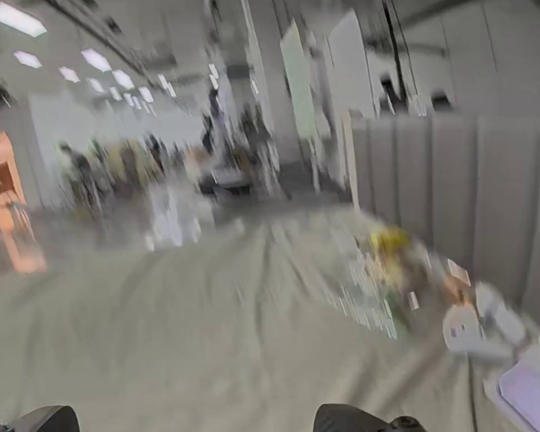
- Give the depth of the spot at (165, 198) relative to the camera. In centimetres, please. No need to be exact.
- around 528 centimetres
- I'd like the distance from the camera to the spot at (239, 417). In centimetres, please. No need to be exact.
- around 36 centimetres
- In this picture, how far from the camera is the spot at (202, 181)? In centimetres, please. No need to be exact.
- around 426 centimetres
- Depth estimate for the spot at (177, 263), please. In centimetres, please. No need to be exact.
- around 92 centimetres
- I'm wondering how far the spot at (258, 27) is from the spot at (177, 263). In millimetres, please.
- around 6040 millimetres
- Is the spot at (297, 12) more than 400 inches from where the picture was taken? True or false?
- false
